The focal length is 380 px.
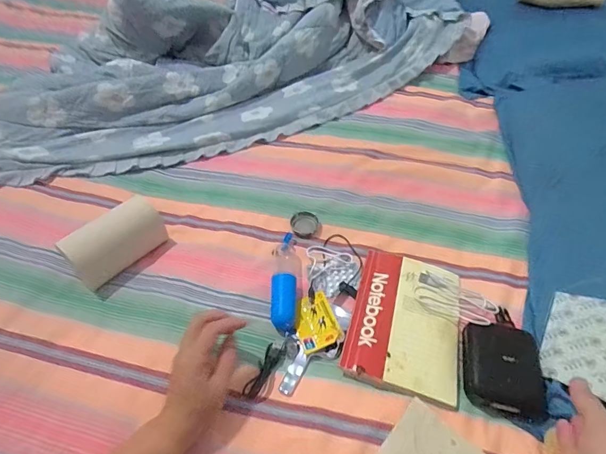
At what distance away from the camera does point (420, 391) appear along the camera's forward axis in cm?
43.5

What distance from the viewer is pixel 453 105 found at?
2.836 feet

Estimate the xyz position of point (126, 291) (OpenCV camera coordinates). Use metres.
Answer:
(-0.250, 0.091, 0.532)

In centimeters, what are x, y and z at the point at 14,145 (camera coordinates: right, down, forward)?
(-55.1, -15.5, 71.8)

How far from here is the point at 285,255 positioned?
577mm

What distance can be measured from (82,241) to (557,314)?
0.63 metres

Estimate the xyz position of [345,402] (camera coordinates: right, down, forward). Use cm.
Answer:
(5.0, 20.4, 43.8)

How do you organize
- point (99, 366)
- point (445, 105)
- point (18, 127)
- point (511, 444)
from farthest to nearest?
point (445, 105), point (18, 127), point (99, 366), point (511, 444)

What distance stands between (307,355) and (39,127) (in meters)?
0.69

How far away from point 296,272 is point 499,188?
41.5 cm

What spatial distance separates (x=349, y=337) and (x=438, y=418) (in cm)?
13.1

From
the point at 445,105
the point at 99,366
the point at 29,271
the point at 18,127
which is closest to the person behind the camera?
the point at 99,366

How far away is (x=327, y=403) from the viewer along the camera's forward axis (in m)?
0.44

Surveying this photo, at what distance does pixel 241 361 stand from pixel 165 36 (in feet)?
2.49

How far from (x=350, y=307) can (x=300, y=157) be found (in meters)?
0.33

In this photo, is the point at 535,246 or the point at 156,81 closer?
the point at 535,246

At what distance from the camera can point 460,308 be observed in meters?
0.52

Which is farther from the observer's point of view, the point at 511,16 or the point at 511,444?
the point at 511,16

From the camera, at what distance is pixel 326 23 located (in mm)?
897

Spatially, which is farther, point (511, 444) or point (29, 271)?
point (29, 271)

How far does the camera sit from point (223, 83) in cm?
83.8

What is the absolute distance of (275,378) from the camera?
454 millimetres

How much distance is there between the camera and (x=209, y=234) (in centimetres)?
60.1
